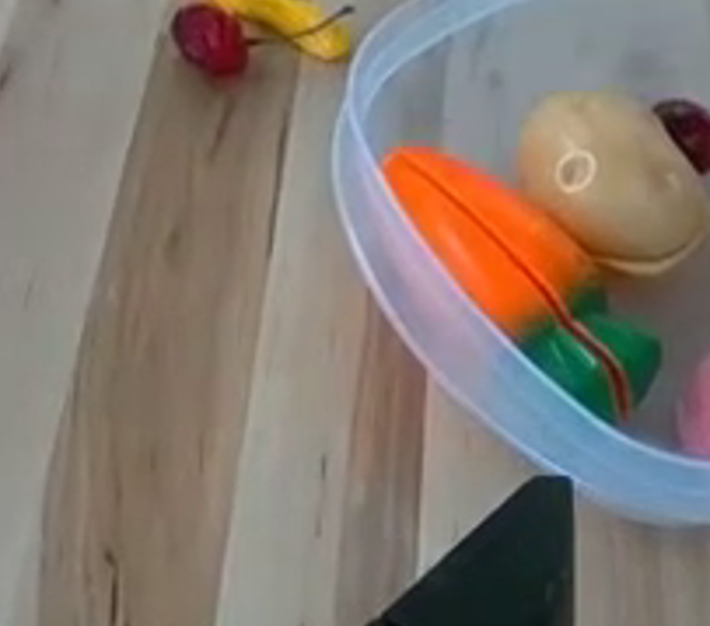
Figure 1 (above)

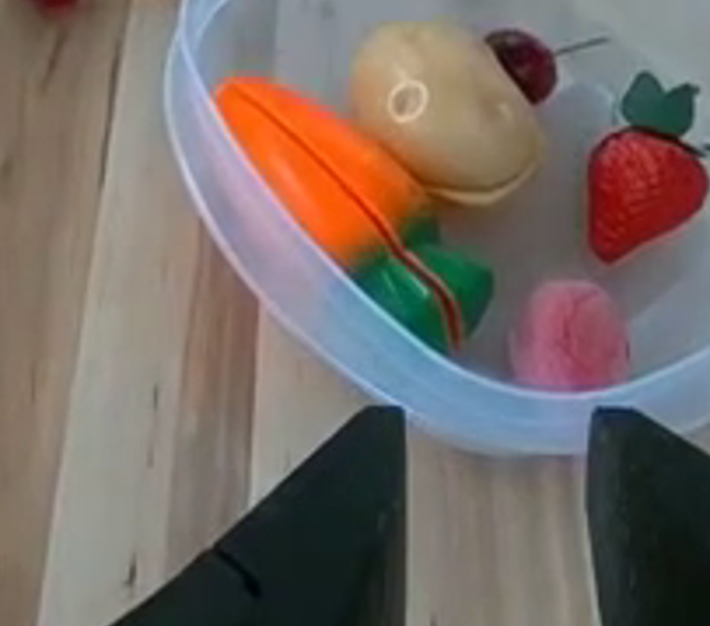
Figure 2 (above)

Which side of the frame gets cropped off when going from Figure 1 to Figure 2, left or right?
left

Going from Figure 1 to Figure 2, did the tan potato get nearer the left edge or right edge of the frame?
left edge

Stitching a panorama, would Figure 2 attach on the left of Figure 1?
no

